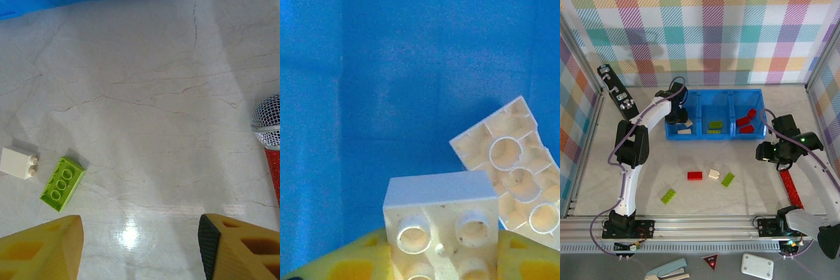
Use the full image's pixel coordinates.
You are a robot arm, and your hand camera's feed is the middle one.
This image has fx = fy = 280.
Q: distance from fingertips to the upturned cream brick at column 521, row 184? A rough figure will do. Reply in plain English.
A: The distance separating the upturned cream brick at column 521, row 184 from the fingertips is 0.04 meters.
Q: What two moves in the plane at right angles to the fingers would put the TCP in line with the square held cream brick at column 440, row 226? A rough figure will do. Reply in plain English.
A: Relative to where the gripper currently aims, the square held cream brick at column 440, row 226 lies 0.00 meters to the left and 0.02 meters up.
